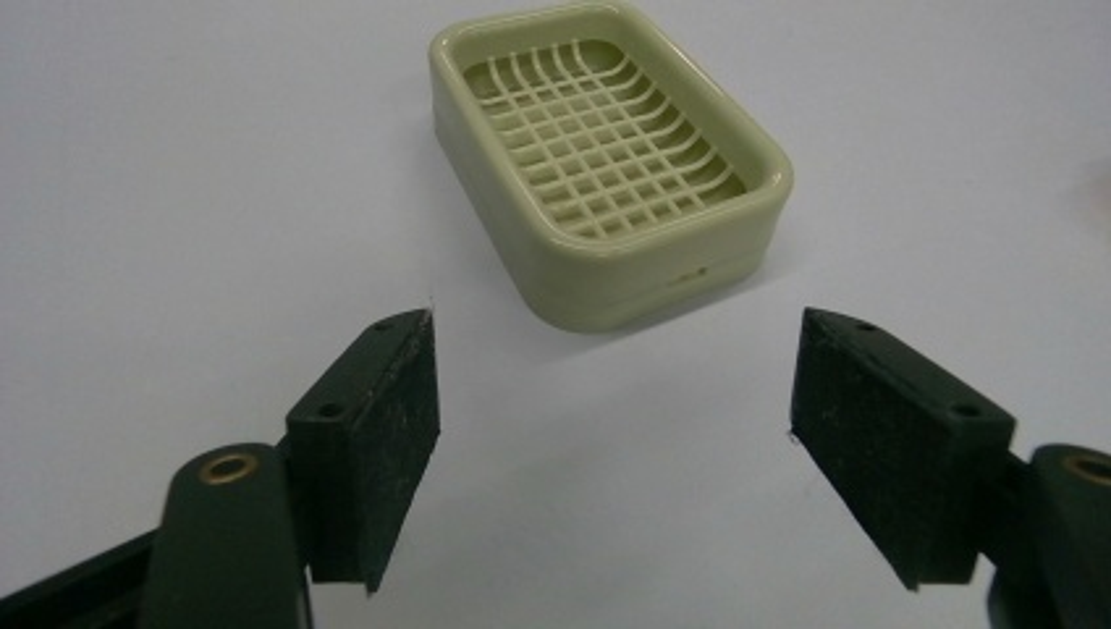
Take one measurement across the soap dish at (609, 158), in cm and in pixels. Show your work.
True size ~ 9.0 cm
Edges: (480, 214), (719, 88)
Size in pixels = sqrt((719 - 480)**2 + (214 - 88)**2) = 270 px
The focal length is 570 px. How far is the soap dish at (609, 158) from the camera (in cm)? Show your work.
Distance from the camera = focal length * true size / size in pixels = 570 * 9.0 / 270 = 19.0 cm
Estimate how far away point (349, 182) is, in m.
0.204
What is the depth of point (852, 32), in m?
0.277
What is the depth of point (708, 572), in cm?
13.5
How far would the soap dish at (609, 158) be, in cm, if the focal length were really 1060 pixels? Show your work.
Distance from the camera = focal length * true size / size in pixels = 1060 * 9.0 / 270 = 35.3 cm
